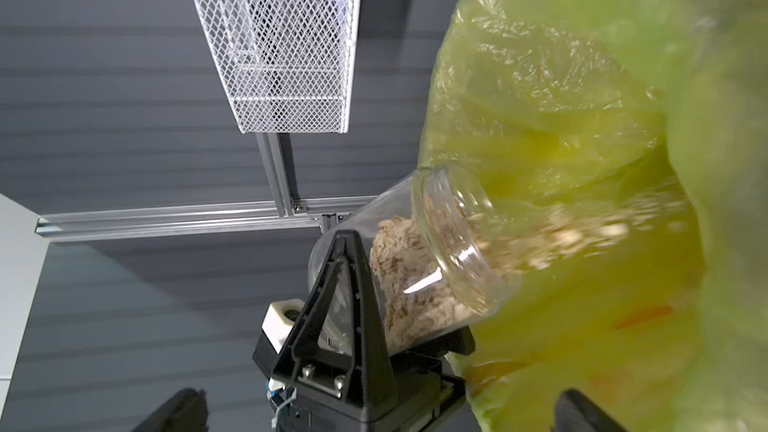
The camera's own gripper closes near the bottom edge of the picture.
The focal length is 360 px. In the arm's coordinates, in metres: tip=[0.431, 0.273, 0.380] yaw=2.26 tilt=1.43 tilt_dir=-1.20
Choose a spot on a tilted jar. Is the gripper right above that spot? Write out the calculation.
Tilted jar: at (440, 258)
Spot straight below the gripper: (648, 384)
Gap right in the image ≈ -0.071 m
Gap up in the image ≈ 0.018 m
Image right, in the arm's axes = (cos(yaw), sin(yaw)) = (cos(2.26), sin(2.26)) = (-0.636, 0.772)
Image up, in the arm's axes = (-sin(yaw), cos(yaw)) = (-0.772, -0.636)
Move = gap right × image right + gap up × image up = -0.071 × (-0.636, 0.772) + 0.018 × (-0.772, -0.636) = (0.031, -0.066) m
New position = tip + move = (0.431, 0.273) + (0.031, -0.066) = (0.462, 0.207) m
Distance to move = √(0.031² + (-0.066)²) = 0.073 m
Lined up (within 0.02 m)? 0.073 ≥ 0.02, so no
